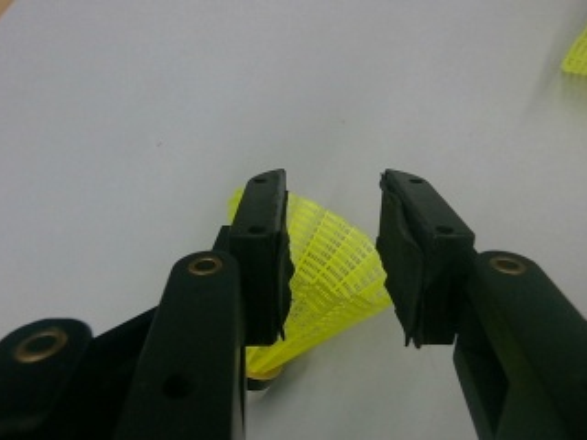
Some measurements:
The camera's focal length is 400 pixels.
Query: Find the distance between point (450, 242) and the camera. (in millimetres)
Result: 79 millimetres
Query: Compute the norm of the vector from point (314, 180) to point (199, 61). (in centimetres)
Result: 10.1 centimetres
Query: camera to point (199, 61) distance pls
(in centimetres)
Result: 22.8 centimetres
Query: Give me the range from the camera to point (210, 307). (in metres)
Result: 0.066 metres
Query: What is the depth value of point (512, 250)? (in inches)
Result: 6.7 inches
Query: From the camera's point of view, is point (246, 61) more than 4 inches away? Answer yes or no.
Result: yes
